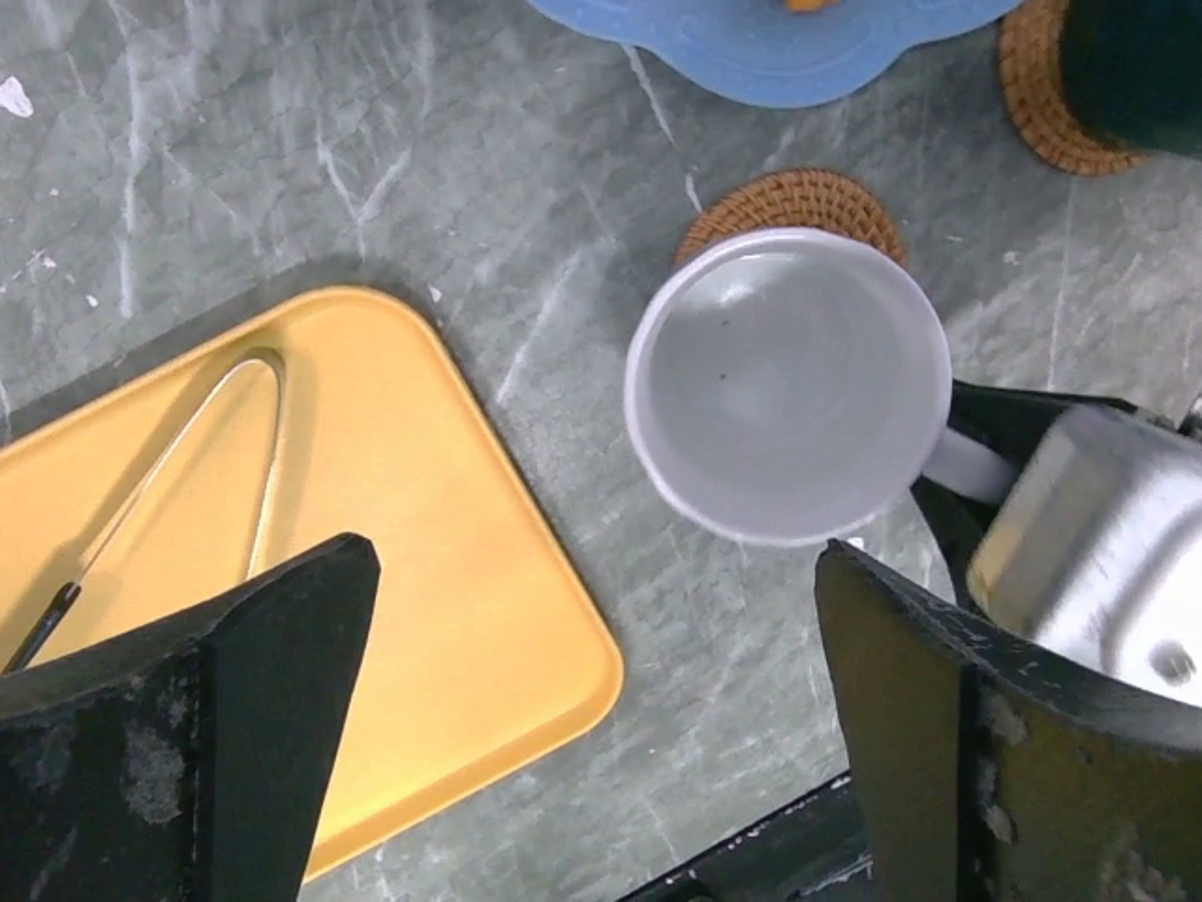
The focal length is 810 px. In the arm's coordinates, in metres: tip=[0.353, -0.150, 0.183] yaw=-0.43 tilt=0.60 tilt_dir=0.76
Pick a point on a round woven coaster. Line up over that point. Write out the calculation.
Round woven coaster: pixel (812, 198)
Going straight down, the gripper lands at: (498, 357)
Error right in the image ≈ 0.120 m
Error up in the image ≈ 0.058 m
Image right, in the arm's axes = (cos(yaw), sin(yaw)) = (cos(-0.43), sin(-0.43)) = (0.909, -0.417)
Image up, in the arm's axes = (-sin(yaw), cos(yaw)) = (0.417, 0.909)
Move = error right × image right + error up × image up = 0.120 × (0.909, -0.417) + 0.058 × (0.417, 0.909) = (0.133, 0.003) m
New position = tip + move = (0.353, -0.150) + (0.133, 0.003) = (0.486, -0.147) m
Length of the move = √(0.133² + 0.003²) = 0.133 m
Lined up to begin with (within 0.02 m)? 0.133 ≥ 0.02, so no
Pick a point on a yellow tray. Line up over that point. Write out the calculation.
Yellow tray: pixel (491, 662)
Going straight down, the gripper lands at: (498, 357)
Error right in the image ≈ -0.009 m
Error up in the image ≈ -0.135 m
Image right, in the arm's axes = (cos(yaw), sin(yaw)) = (cos(-0.43), sin(-0.43)) = (0.909, -0.417)
Image up, in the arm's axes = (-sin(yaw), cos(yaw)) = (0.417, 0.909)
Move = error right × image right + error up × image up = -0.009 × (0.909, -0.417) + (-0.135) × (0.417, 0.909) = (-0.064, -0.119) m
New position = tip + move = (0.353, -0.150) + (-0.064, -0.119) = (0.289, -0.269) m
Length of the move = √((-0.064)² + (-0.119)²) = 0.135 m
Lined up to begin with (within 0.02 m)? 0.135 ≥ 0.02, so no
